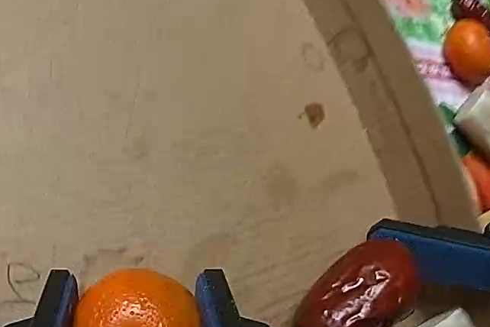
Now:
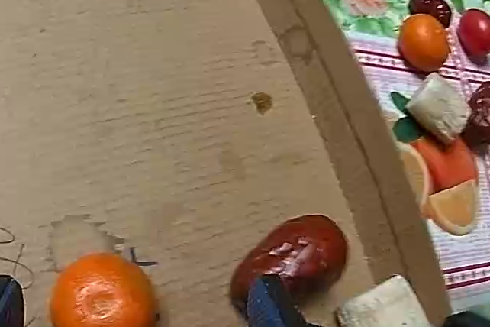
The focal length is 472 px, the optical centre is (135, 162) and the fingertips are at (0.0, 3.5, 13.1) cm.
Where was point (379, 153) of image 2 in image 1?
[441, 176]
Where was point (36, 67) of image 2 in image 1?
[58, 68]
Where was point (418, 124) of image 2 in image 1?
[466, 139]
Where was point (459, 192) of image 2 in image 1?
out of view
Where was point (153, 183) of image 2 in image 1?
[194, 210]
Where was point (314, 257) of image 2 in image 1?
[390, 294]
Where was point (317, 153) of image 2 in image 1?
[371, 174]
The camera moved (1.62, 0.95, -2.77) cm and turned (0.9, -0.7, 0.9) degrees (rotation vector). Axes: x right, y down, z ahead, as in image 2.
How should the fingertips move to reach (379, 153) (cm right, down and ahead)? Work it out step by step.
Match in image 1: (441, 176)
Lens distortion: too large to triangulate
Depth ≈ 18.3 cm
Right of the camera ≈ 10.5 cm
Down from the camera ≈ -0.4 cm
Offset = (right, down, depth) - fingertips = (10.5, -0.4, 18.3) - (0.0, 3.5, 13.1) = (10.5, -3.9, 5.2) cm
Between the fingers? no
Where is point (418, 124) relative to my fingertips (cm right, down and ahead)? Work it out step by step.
Match in image 1: (466, 139)
Lens distortion: too large to triangulate
Depth ≈ 22.6 cm
Right of the camera ≈ 15.7 cm
Down from the camera ≈ -2.1 cm
Offset = (right, down, depth) - fingertips = (15.7, -2.1, 22.6) - (0.0, 3.5, 13.1) = (15.7, -5.6, 9.5) cm
Between the fingers? no
